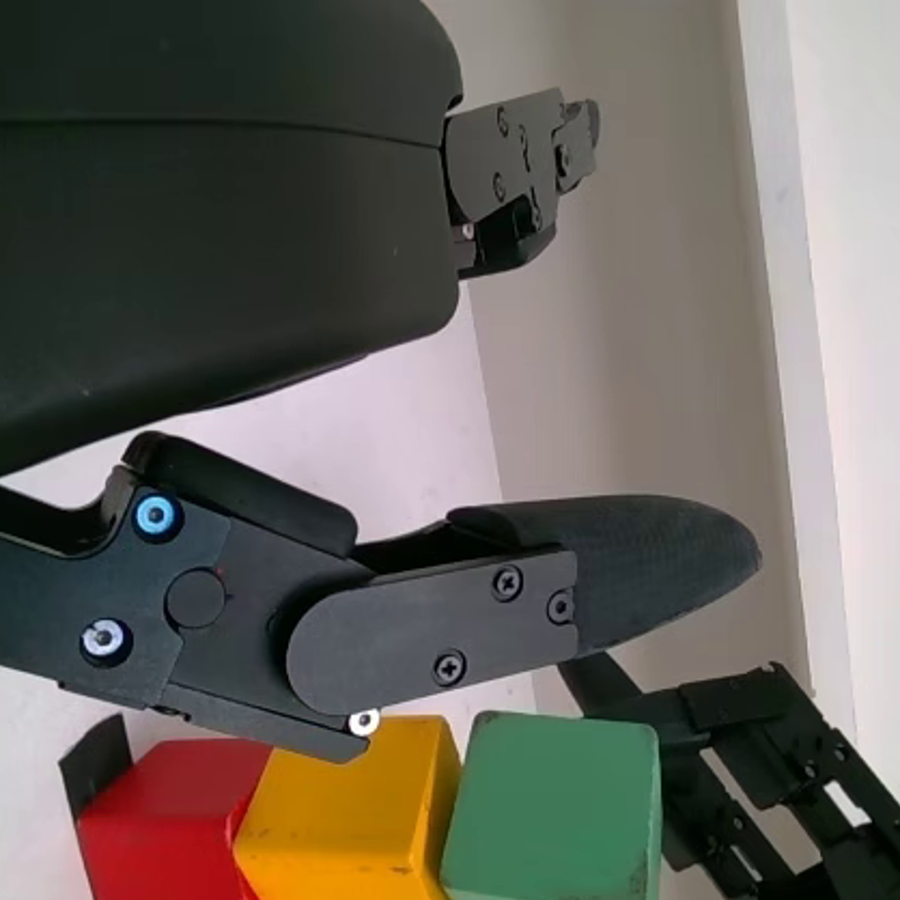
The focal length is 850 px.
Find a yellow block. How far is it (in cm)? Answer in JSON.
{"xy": [339, 840], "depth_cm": 17.0}
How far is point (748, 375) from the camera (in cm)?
50.1
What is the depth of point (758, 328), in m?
0.49
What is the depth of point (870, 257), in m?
0.46
